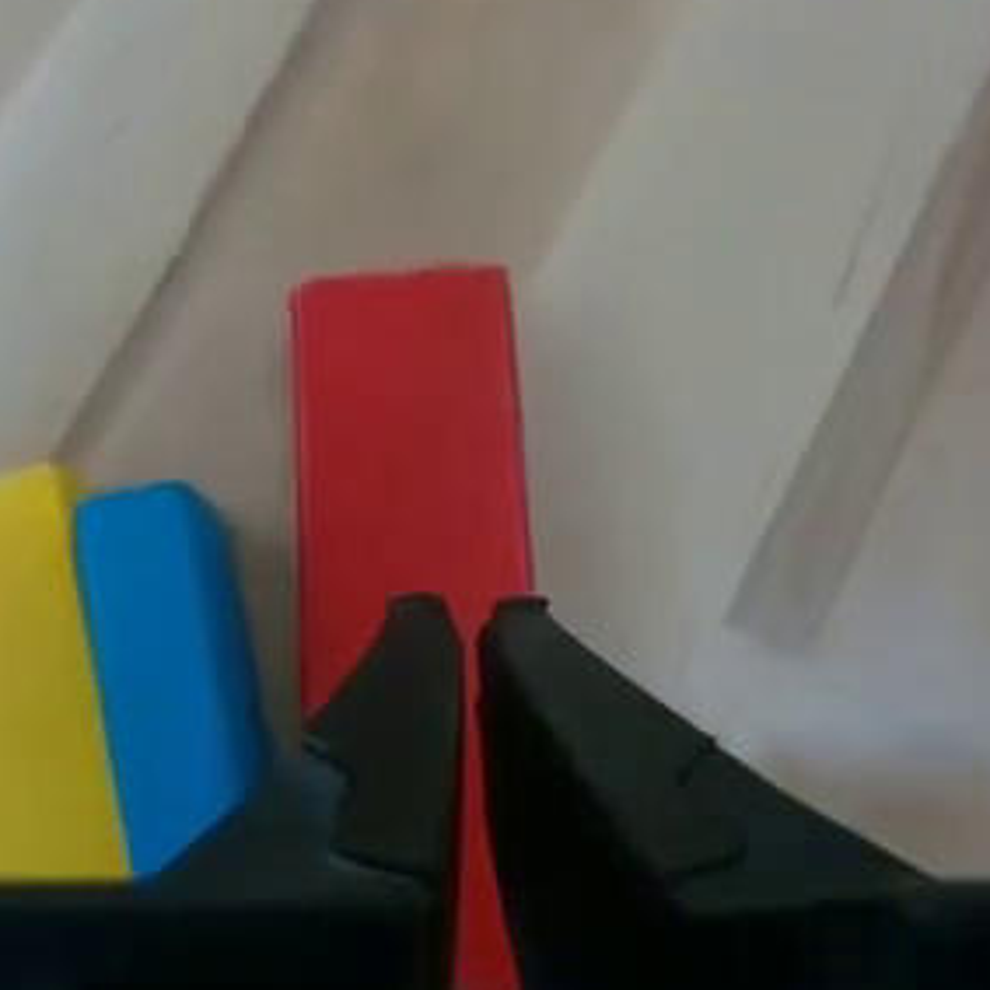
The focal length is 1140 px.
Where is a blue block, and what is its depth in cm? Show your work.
Location: (166, 624)
Edges: (100, 689), (251, 661)
Apparent size = sqrt((251 - 100)^2 + (689 - 661)^2) = 154 px
Actual size ≈ 1.8 cm
Depth = focal length * actual size / apparent size = 1140 * 1.8 / 154 = 13.3 cm
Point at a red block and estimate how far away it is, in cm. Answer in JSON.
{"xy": [407, 372], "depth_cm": 14.7}
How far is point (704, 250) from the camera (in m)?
0.162
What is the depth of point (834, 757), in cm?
14.4
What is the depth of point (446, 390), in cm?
14.6
